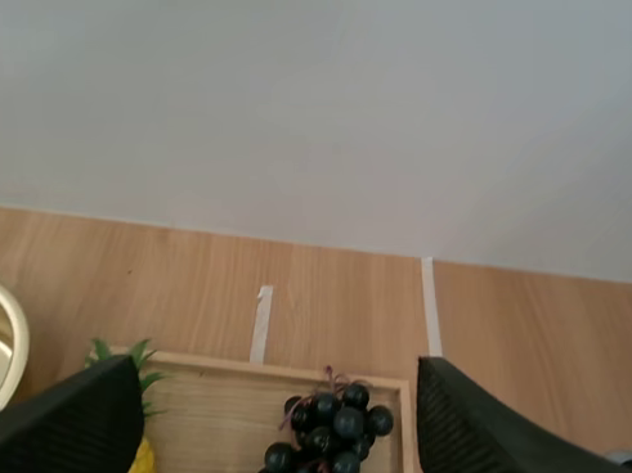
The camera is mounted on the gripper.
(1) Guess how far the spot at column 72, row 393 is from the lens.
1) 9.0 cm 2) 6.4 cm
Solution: 1
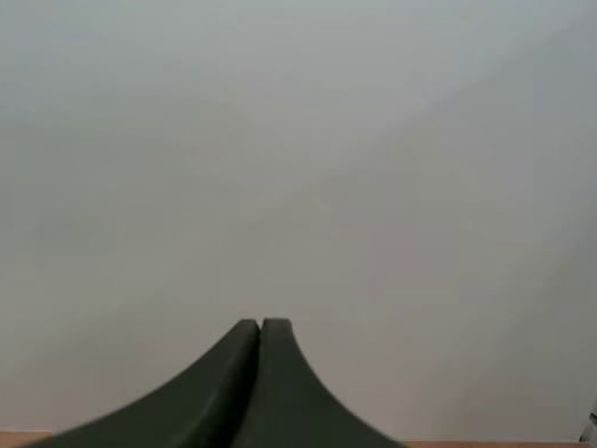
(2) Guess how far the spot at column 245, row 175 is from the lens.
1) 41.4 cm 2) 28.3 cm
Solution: 1
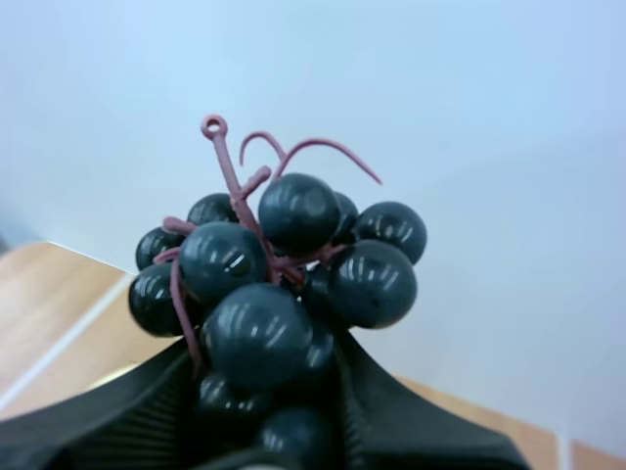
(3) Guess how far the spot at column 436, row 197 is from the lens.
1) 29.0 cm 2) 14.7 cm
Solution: 1
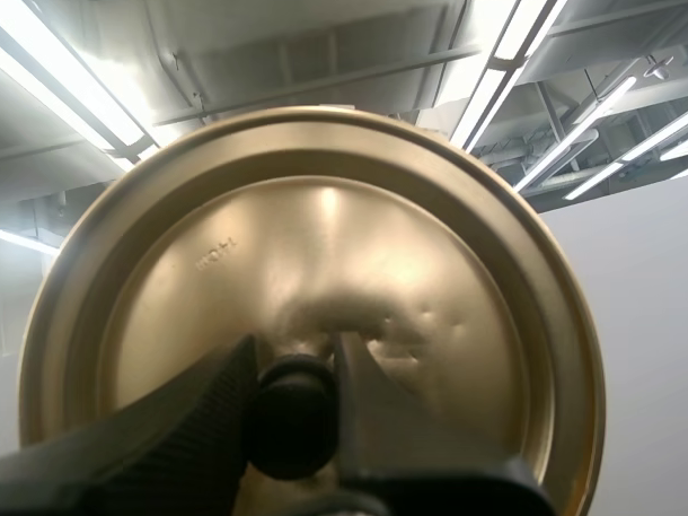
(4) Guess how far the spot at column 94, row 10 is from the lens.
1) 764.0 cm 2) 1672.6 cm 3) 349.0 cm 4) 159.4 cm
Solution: 4
